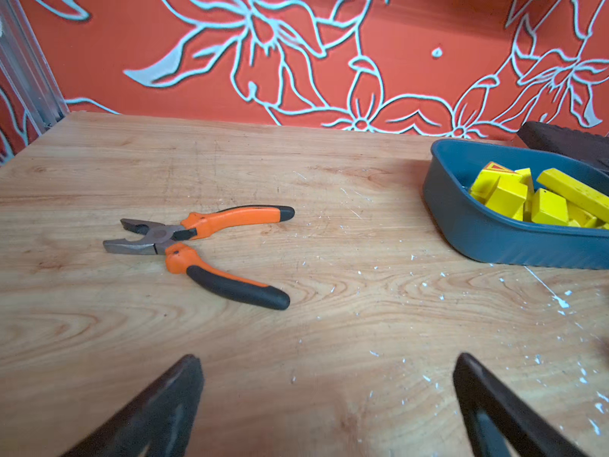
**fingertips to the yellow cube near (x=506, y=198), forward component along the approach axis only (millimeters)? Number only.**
196

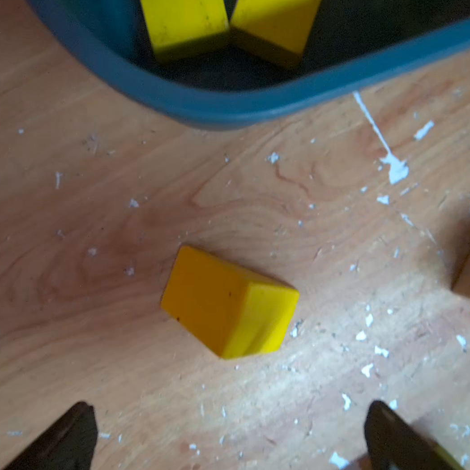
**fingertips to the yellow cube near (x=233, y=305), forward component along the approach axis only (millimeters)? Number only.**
28

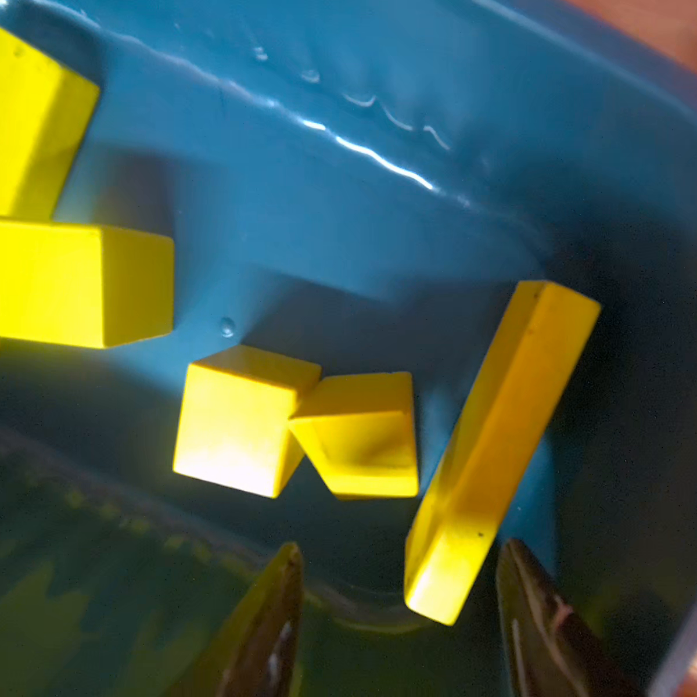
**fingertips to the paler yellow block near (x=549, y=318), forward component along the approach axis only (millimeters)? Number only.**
24

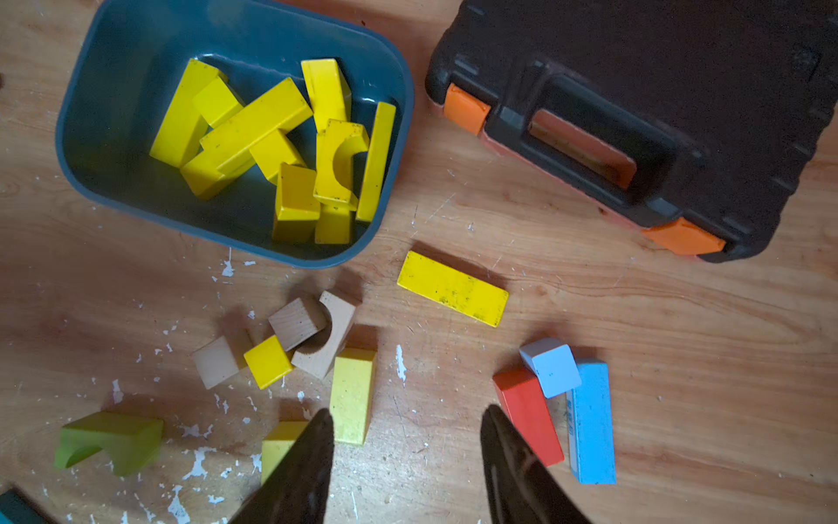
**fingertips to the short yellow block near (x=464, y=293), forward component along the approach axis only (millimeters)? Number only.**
143

